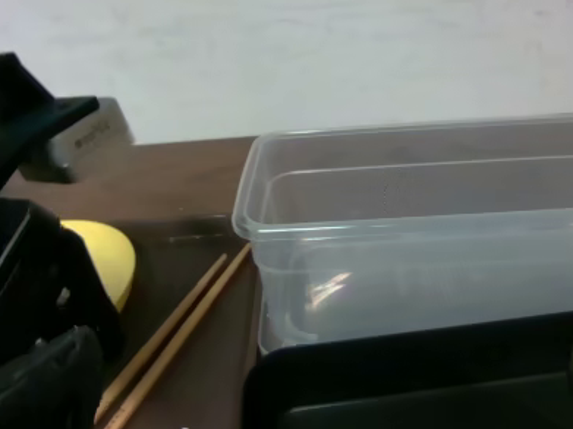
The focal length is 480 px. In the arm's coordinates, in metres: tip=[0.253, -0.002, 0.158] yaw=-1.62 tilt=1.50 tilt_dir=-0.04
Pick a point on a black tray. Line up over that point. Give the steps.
Black tray: at (450, 387)
Going straight down, the gripper lands: below the picture
Gap right in the picture ≈ 0.056 m
Gap up in the picture ≈ 0.120 m
Picture right, in the arm's axes = (cos(yaw), sin(yaw)) = (cos(-1.62), sin(-1.62)) = (-0.049, -0.999)
Picture up, in the arm's axes = (-sin(yaw), cos(yaw)) = (0.999, -0.049)
Move = gap right × picture right + gap up × picture up = 0.056 × (-0.049, -0.999) + 0.120 × (0.999, -0.049) = (0.117, -0.062) m
New position = tip + move = (0.253, -0.002) + (0.117, -0.062) = (0.370, -0.064) m
Distance to move = √(0.117² + (-0.062)²) = 0.132 m
Already lined up (within 0.02 m)? 0.132 ≥ 0.02, so no
